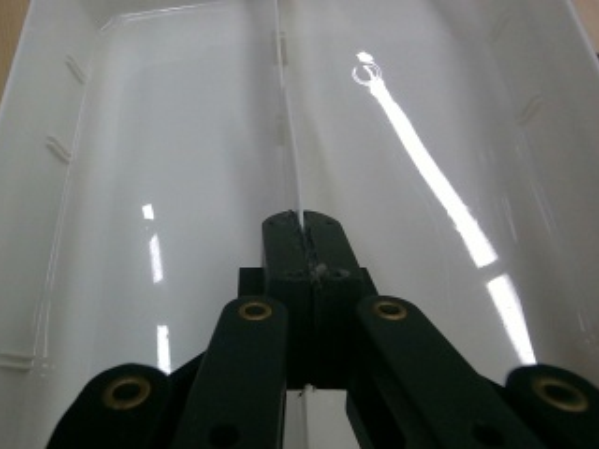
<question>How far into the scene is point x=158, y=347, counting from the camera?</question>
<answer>Roughly 0.174 m</answer>
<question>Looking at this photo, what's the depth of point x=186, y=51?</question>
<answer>Roughly 0.242 m</answer>
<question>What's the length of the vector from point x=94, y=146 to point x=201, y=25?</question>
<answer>Roughly 0.104 m</answer>
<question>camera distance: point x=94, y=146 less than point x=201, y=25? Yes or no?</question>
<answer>Yes</answer>
